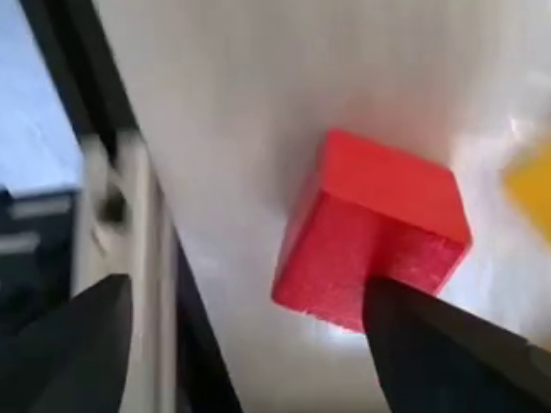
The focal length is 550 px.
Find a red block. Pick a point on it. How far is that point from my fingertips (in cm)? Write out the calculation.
Where the fingertips would meet: pixel (258, 298), depth ≈ 10.9 cm
Red block: pixel (378, 225), depth ≈ 10.0 cm
Ahead = object depth − fingertip depth = 10.0 − 10.9 = -0.9 cm
Right of the fingertips ≈ 2.1 cm
Down from the fingertips ≈ -1.5 cm
Total distance = √(ahead² + right² + down²) = √((-0.9)² + 2.1² + (-1.5)²) = 2.7 cm
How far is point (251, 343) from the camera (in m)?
0.17
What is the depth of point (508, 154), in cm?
11.8
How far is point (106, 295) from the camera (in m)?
0.09
